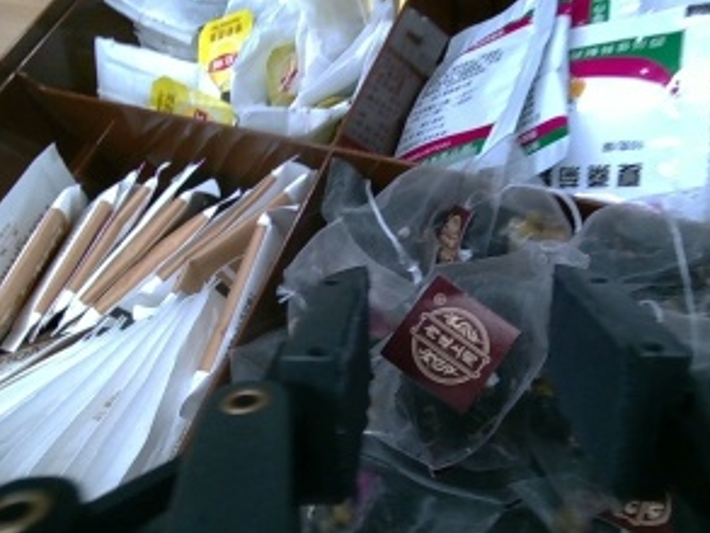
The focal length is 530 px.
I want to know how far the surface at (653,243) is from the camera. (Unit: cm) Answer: approx. 12.2 cm
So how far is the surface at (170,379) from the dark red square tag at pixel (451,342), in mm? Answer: approx. 78 mm
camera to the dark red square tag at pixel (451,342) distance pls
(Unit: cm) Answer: approx. 10.2 cm
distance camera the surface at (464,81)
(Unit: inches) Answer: approx. 7.3 in
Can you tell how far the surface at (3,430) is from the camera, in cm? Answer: approx. 14.7 cm
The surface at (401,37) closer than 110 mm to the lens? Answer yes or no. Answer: no
